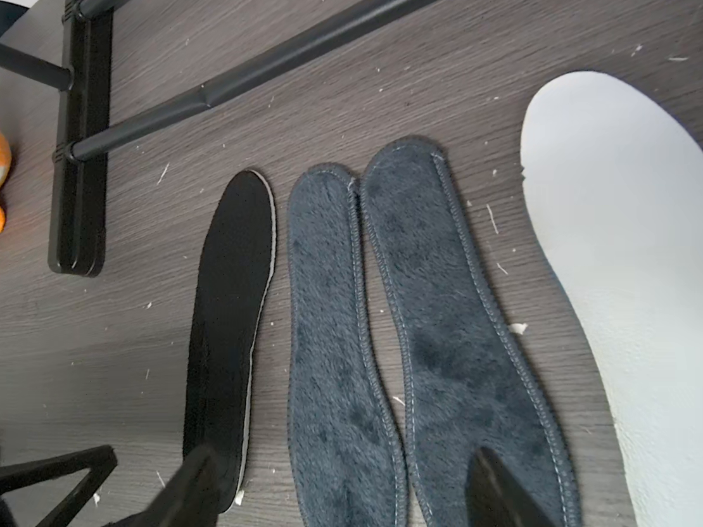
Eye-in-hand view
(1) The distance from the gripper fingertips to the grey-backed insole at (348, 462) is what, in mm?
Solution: About 186 mm.
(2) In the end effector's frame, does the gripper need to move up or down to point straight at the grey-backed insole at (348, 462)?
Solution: Down.
